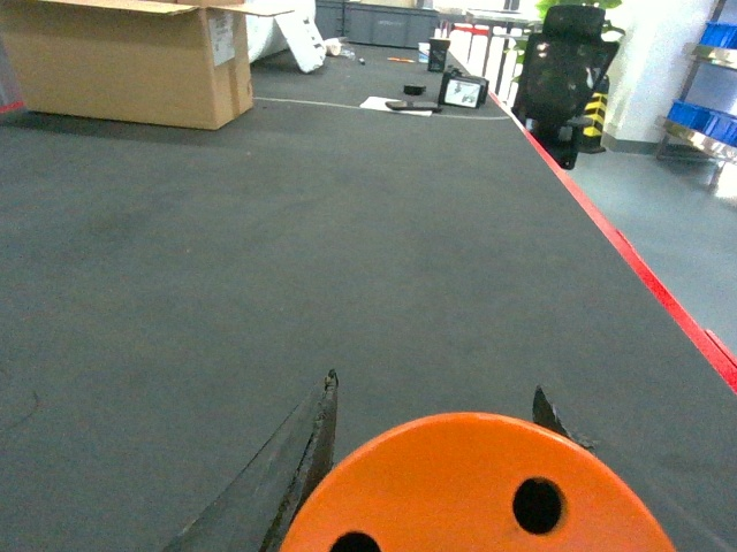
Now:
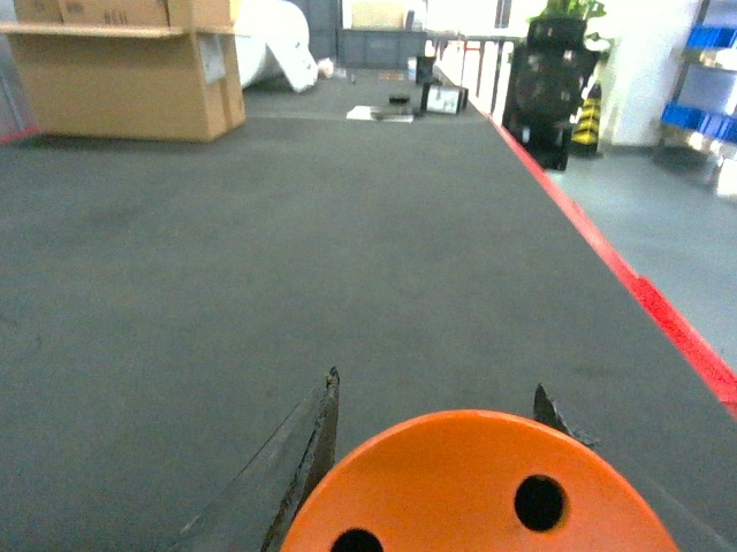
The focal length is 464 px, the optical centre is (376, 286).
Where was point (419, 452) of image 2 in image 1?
moved
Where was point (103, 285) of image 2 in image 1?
[108, 313]
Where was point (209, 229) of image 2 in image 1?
[223, 242]
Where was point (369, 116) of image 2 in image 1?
[384, 107]
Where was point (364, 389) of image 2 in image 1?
hidden
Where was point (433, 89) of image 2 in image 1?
[453, 80]
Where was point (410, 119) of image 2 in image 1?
[428, 112]
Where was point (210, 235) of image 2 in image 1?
[225, 249]
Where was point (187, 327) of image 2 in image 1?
[208, 374]
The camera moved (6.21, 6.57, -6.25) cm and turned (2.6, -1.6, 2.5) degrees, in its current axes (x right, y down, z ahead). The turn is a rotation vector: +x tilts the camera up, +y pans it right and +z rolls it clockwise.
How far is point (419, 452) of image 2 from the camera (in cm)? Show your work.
Same point in image 1: it moved, so can't triangulate
Depth ≈ 6.4 cm
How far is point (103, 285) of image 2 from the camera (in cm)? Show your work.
Same point in image 1: (108, 313)
Lens distortion: small
With the camera's turn undone = (108, 313) rotated by (-2.6, 1.6, -2.5) degrees = (126, 345)
Shift in y = 345 - 285 = 60 px
Pixels from centre = 345 - 286 = 59 px
Depth = (focal length * move down - pixels from centre * move ahead) / shift = (464 * 6.57 - 59 * (-6.25)) / 60 = (3048.48 - (-368.75)) / 60 = 3417.23 / 60 = 57.0 cm
